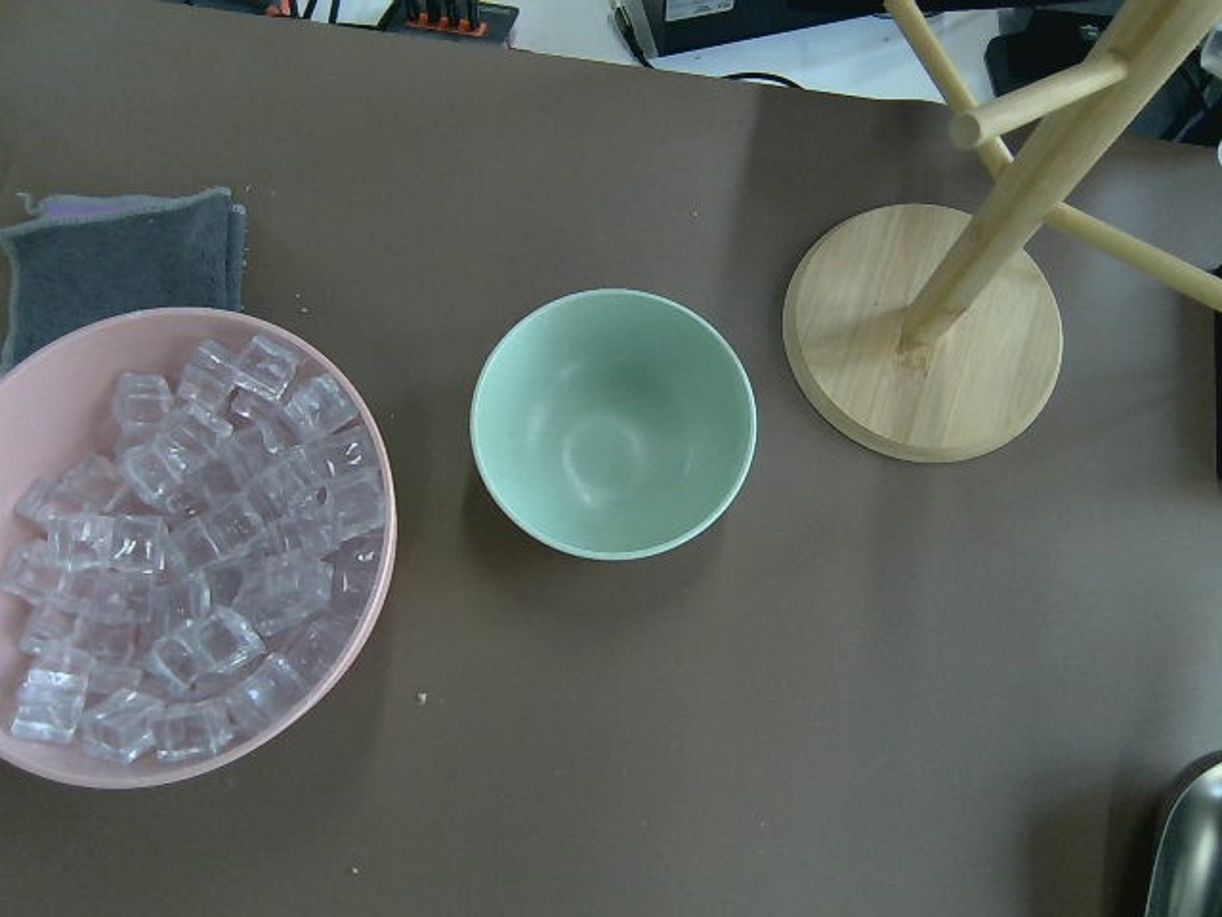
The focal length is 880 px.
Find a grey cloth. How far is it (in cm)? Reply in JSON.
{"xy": [90, 258], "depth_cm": 49.1}
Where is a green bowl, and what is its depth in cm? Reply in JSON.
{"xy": [613, 409], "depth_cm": 46.0}
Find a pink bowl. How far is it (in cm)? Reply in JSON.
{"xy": [58, 396], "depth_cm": 39.9}
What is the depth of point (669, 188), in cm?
51.4
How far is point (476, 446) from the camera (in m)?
0.409
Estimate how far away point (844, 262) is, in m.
0.487
